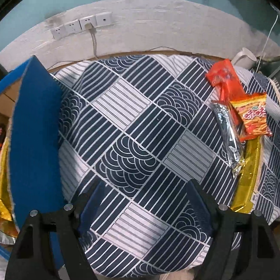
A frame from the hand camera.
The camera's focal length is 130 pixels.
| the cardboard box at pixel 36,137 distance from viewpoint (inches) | 5.4 |
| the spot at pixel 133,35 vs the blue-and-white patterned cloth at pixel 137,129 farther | spot at pixel 133,35 |
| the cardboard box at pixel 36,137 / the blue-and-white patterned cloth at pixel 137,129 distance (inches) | 6.0 |
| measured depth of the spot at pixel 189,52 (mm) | 705 |
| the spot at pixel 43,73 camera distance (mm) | 157 |
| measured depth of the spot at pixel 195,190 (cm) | 8.9 |
